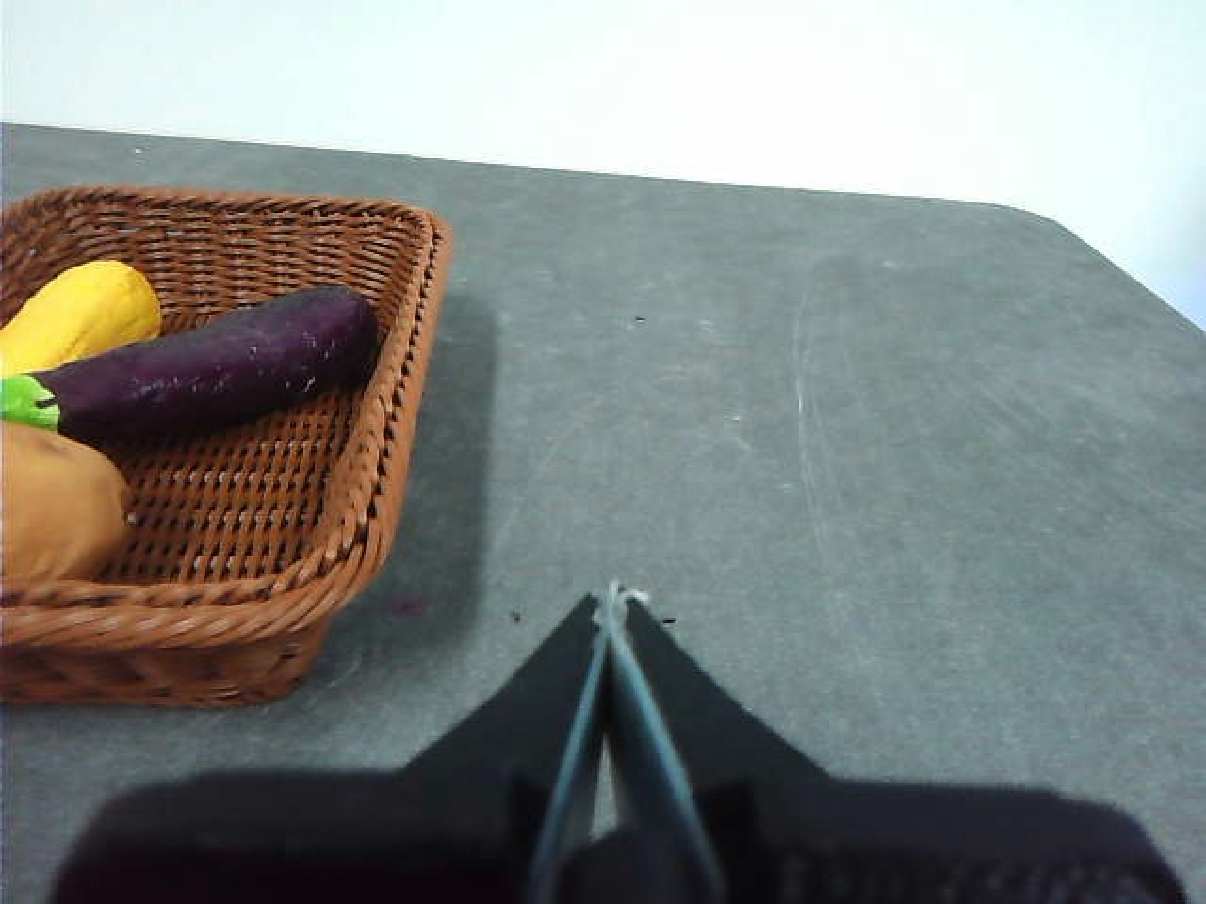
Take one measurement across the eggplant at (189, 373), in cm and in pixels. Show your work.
Actual size ≈ 3.5 cm
Edges: (178, 334), (206, 428)
Size in the image = √((206 - 178)² + (428 - 334)²) = 98 px
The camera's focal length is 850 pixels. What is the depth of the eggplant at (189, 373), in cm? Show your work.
Depth = focal length × actual size / size in the image = 850 × 3.5 / 98 = 30.4 cm
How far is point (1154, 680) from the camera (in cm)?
29.8
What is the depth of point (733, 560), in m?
0.329
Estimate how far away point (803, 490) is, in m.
0.373
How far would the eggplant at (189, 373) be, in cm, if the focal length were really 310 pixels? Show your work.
Depth = focal length × actual size / size in the image = 310 × 3.5 / 98 = 11.1 cm
